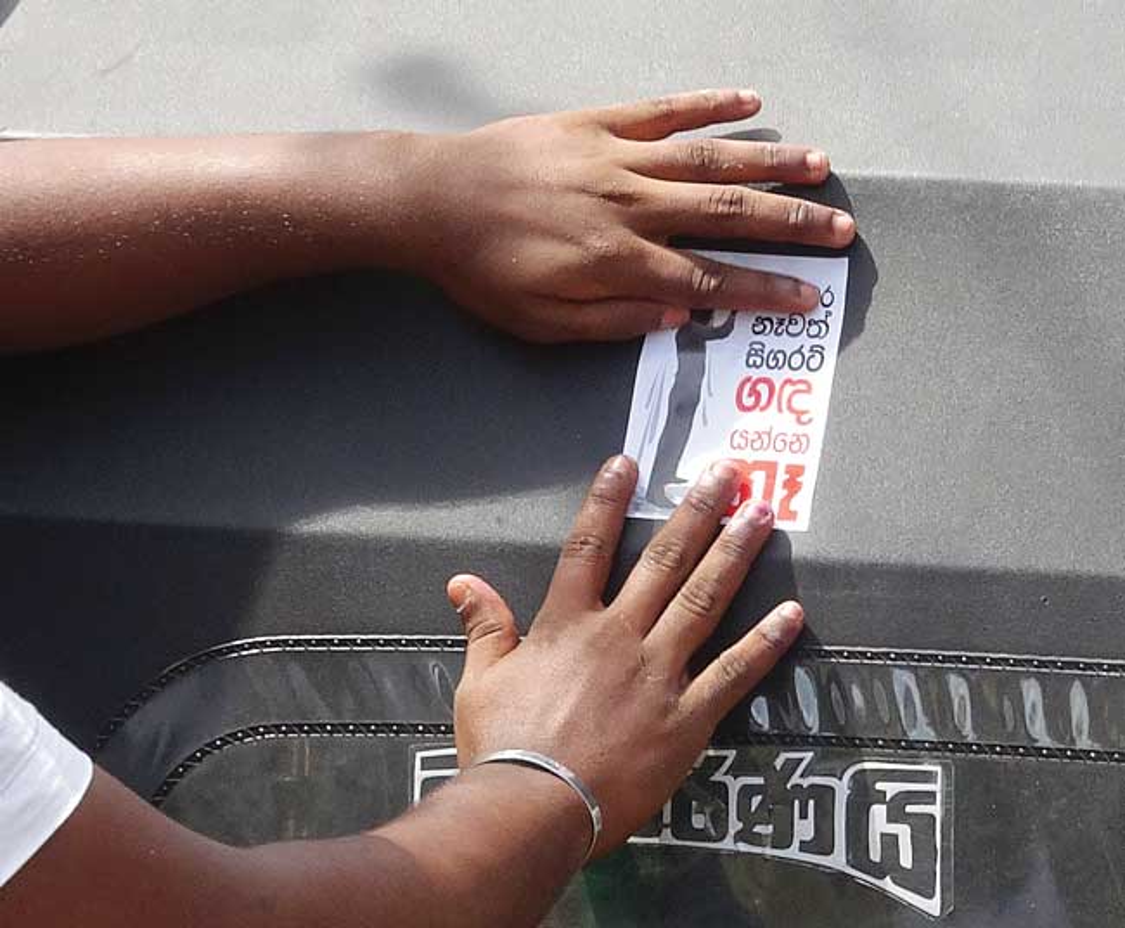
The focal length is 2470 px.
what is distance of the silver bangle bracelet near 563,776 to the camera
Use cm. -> 104.5
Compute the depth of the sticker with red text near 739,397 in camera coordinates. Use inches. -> 43.9
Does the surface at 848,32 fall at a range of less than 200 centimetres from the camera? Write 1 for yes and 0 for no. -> 1
